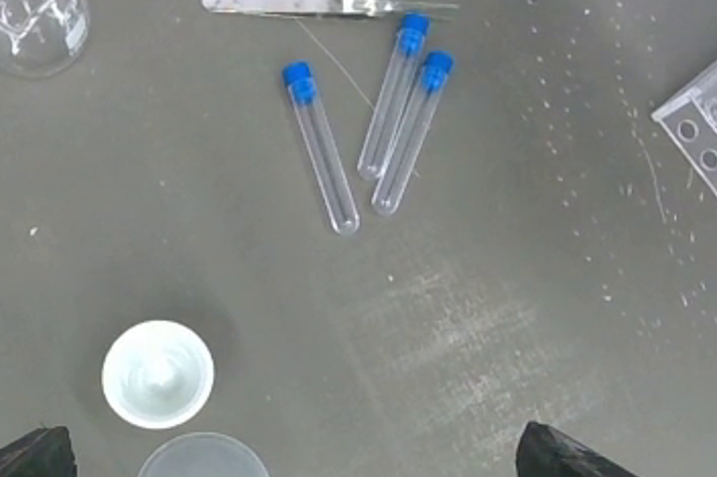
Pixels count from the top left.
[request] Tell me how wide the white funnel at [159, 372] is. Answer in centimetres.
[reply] I'd estimate 4.6 centimetres.
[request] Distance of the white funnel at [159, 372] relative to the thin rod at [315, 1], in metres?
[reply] Straight line: 0.198 metres.
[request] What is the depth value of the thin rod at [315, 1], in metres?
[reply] I'd estimate 0.387 metres.
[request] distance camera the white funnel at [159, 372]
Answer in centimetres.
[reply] The camera is 34.1 centimetres from the white funnel at [159, 372].
